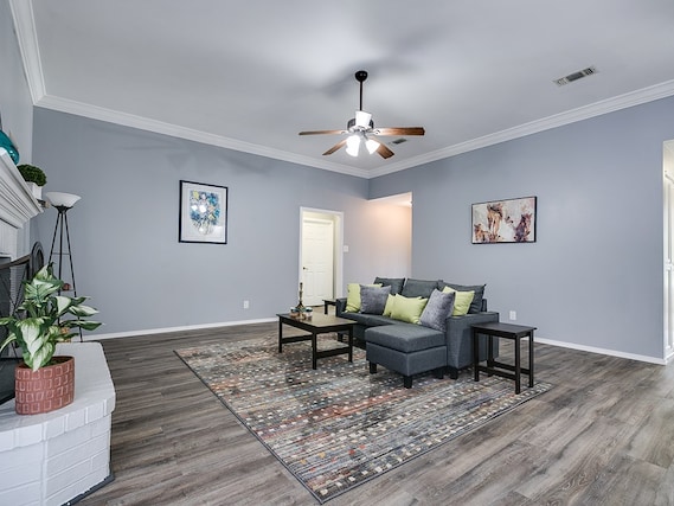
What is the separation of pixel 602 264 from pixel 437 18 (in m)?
3.48

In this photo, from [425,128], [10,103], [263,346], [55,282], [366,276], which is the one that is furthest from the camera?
[366,276]

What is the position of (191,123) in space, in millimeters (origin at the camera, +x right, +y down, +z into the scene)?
(-2106, -1863, 5082)

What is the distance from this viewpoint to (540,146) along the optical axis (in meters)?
4.92

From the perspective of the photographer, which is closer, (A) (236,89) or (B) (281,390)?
(B) (281,390)

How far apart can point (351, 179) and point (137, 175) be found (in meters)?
4.00

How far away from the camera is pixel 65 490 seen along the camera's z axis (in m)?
1.57

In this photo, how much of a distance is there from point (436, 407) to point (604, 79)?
149 inches

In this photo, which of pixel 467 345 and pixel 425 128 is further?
pixel 425 128

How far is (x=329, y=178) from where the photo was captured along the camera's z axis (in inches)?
278

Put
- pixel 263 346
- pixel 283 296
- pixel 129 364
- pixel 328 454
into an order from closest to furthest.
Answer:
1. pixel 328 454
2. pixel 129 364
3. pixel 263 346
4. pixel 283 296

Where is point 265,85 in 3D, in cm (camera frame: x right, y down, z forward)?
(-79, -186, 394)

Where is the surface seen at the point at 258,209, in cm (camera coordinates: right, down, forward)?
(-135, -75, 607)

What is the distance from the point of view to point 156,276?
5.07 m

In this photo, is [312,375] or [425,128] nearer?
[312,375]

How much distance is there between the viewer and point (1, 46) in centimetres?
246

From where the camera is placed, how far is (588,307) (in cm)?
444

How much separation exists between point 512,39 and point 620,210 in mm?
2522

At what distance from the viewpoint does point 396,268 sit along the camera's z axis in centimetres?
826

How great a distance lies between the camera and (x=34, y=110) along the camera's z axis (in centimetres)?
424

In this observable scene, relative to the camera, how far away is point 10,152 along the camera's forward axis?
1974 mm

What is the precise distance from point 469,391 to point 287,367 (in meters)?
1.71

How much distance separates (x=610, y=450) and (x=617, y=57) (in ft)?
11.1
